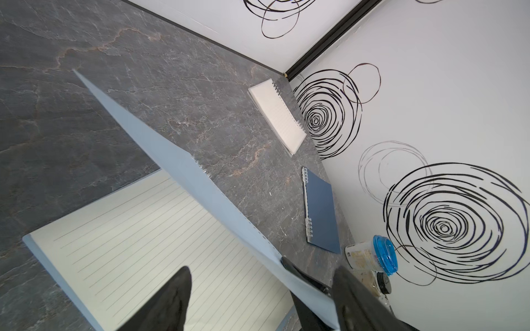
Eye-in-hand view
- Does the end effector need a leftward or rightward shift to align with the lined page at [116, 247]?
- Left.
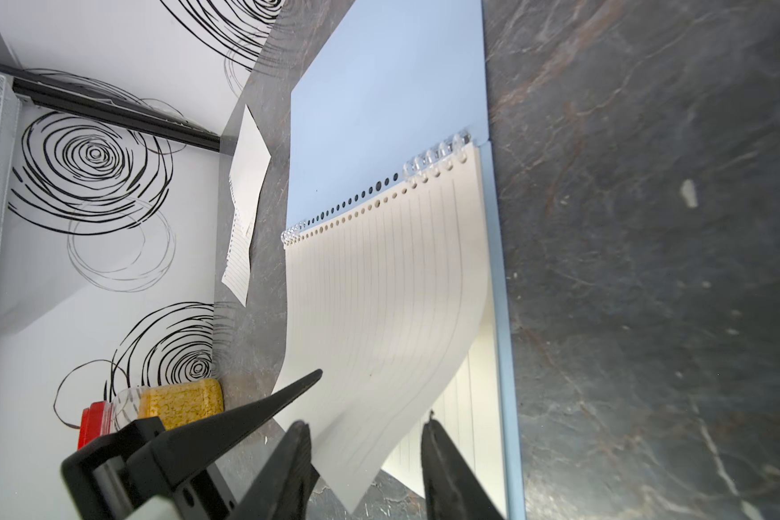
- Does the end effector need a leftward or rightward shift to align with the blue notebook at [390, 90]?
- Right.
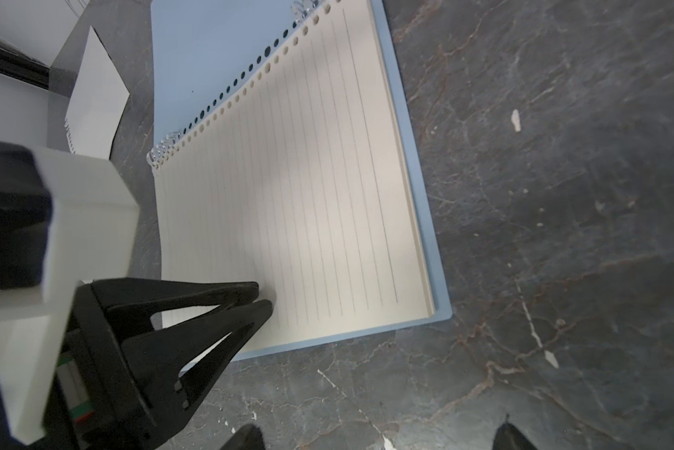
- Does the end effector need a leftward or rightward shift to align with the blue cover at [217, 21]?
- Left.
